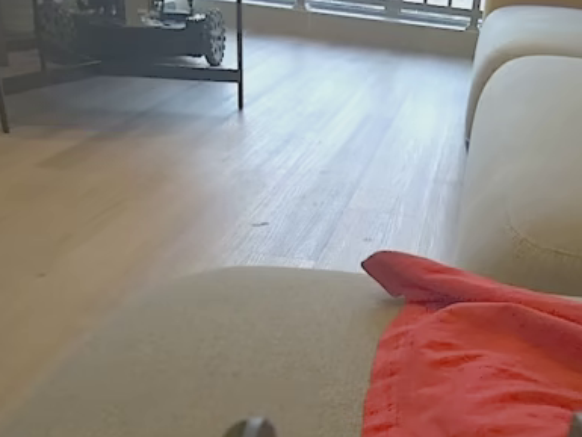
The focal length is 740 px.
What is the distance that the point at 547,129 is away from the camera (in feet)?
3.15

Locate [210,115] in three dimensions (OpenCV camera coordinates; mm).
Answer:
(-233, -304, 2370)

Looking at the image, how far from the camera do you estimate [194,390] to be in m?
0.38

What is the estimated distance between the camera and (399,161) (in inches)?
80.40

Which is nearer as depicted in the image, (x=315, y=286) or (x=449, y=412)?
(x=449, y=412)

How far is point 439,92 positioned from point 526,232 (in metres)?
2.21

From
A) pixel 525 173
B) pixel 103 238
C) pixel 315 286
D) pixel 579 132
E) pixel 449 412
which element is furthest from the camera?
pixel 103 238

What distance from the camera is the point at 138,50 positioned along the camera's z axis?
9.373 feet

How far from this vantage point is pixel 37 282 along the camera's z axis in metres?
1.34

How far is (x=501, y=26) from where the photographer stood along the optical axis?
6.996 ft

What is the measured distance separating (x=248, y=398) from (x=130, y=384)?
0.07 m

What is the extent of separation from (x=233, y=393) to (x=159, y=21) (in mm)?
2704

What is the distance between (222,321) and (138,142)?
1675mm

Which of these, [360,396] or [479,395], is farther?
[360,396]

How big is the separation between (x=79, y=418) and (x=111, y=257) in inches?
42.89

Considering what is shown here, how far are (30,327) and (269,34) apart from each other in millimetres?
2827

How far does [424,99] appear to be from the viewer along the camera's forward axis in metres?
2.73

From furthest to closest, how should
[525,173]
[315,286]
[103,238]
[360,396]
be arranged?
[103,238] > [525,173] > [315,286] > [360,396]

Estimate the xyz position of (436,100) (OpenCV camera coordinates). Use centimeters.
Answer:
(53.0, -42.9, 273.6)

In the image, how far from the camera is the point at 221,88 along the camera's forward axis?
2.72m

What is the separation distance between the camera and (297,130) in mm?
2271

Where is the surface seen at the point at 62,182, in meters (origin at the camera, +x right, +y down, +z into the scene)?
(-0.502, -0.074, 1.783)

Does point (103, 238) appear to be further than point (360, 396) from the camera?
Yes
